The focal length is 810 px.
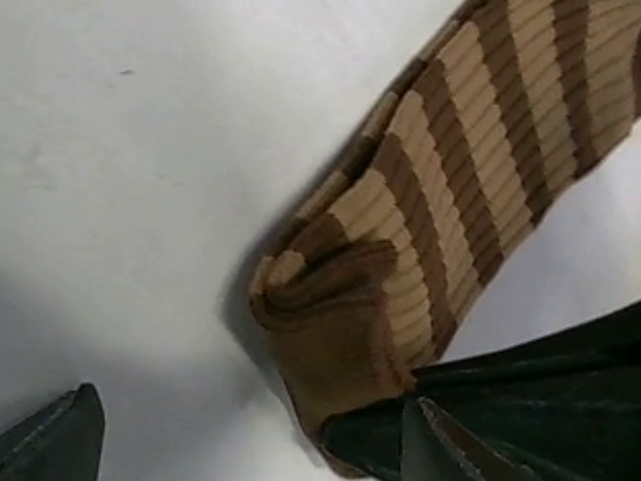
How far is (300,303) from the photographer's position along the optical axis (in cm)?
17.2

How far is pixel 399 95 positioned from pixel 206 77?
56 mm

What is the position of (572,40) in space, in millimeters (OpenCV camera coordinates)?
(65, -51, 216)

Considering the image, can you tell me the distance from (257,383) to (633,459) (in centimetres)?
8.4

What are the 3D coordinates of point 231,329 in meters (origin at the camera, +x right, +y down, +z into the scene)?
(-0.019, 0.019, 0.173)

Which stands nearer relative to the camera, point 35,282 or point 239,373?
point 35,282

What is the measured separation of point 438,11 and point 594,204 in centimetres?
12.3

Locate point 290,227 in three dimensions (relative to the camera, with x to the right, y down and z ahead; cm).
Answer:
(-0.7, -0.3, 17.4)

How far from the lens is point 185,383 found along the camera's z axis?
0.551 ft

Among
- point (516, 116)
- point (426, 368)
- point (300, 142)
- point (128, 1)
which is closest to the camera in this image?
point (128, 1)

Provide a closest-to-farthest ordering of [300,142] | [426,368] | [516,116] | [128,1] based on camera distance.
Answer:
[128,1] < [300,142] < [426,368] < [516,116]

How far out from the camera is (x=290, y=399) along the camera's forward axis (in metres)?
0.196

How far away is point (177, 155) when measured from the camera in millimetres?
149

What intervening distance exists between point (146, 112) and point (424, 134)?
0.075 metres

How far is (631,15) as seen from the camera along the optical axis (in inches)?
8.94

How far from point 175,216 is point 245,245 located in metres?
0.020

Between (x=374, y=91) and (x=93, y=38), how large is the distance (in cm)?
7.2

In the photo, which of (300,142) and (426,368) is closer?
(300,142)

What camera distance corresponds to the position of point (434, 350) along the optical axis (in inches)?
8.57

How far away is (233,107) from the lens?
0.156 m

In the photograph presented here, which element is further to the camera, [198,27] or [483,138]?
[483,138]

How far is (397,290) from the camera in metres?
0.195

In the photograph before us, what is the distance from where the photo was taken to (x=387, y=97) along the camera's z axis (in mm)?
187
